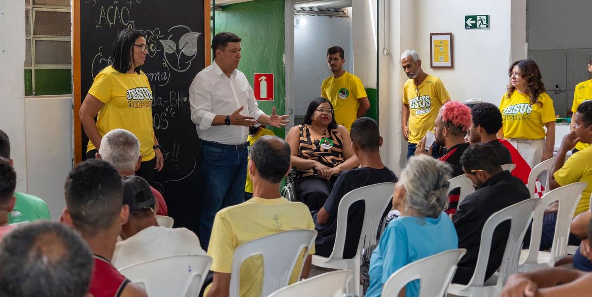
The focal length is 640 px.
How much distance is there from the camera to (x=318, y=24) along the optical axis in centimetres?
1141

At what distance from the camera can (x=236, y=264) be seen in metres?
2.60

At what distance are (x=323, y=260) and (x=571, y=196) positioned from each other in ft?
5.07

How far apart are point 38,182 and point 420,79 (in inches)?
166

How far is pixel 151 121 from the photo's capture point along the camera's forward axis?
4566mm

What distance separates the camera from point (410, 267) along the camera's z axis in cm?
238

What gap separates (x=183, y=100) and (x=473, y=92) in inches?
151

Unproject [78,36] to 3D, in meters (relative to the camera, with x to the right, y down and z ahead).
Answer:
(-1.55, -0.80, 4.57)

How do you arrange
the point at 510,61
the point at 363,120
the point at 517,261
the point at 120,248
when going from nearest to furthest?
the point at 120,248 < the point at 517,261 < the point at 363,120 < the point at 510,61

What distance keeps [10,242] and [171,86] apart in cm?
409

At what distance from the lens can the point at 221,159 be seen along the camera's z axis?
5.02 metres

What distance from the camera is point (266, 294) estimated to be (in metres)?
2.72

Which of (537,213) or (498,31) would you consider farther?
(498,31)

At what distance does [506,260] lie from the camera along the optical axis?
3346 mm

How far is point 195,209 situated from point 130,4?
1.76 meters

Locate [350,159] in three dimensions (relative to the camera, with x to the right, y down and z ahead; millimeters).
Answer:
(462, 92, 5426)

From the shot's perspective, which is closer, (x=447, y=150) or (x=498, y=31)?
(x=447, y=150)

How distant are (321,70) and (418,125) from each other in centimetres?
487

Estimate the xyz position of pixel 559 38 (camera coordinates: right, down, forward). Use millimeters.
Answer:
(4121, -1722, 10023)

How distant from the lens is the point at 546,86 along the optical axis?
10.0m

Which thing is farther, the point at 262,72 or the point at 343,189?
the point at 262,72

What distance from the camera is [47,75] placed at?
4574 millimetres

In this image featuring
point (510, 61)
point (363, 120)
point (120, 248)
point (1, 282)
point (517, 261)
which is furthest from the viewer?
point (510, 61)
